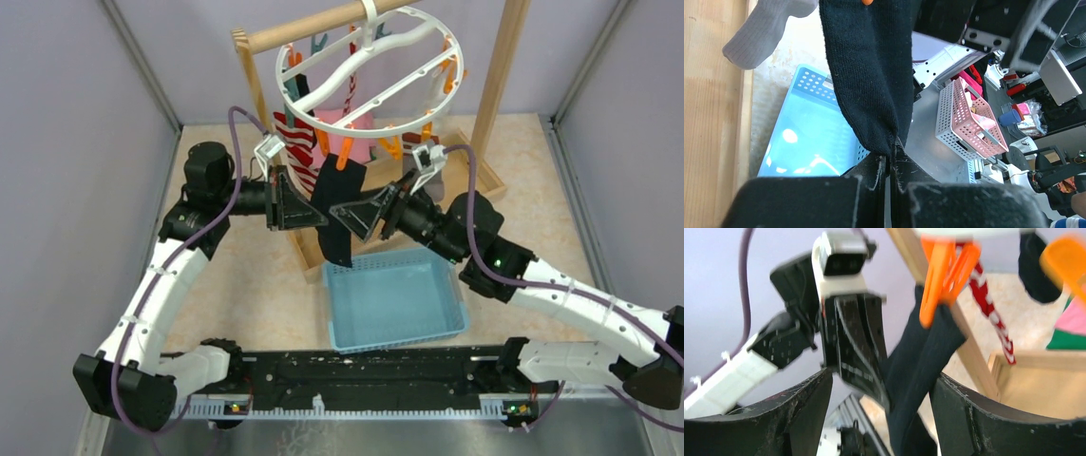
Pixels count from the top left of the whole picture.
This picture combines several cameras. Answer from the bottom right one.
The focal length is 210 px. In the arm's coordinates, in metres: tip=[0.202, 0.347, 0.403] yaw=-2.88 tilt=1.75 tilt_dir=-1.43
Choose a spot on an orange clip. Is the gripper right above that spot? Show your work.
Orange clip: pixel (940, 276)
Spot straight below the gripper: (902, 395)
Gap right in the picture ≈ 0.067 m
Gap up in the picture ≈ 0.016 m
Picture right, in the arm's axes = (cos(yaw), sin(yaw)) = (cos(-2.88), sin(-2.88)) = (-0.966, -0.259)
Picture up, in the arm's axes = (-sin(yaw), cos(yaw)) = (0.259, -0.966)
Move = gap right × picture right + gap up × picture up = 0.067 × (-0.966, -0.259) + 0.016 × (0.259, -0.966) = (-0.061, -0.033) m
New position = tip + move = (0.202, 0.347) + (-0.061, -0.033) = (0.141, 0.314) m
Distance to move = √((-0.061)² + (-0.033)²) = 0.069 m
Lined up (within 0.02 m)? 0.069 ≥ 0.02, so no
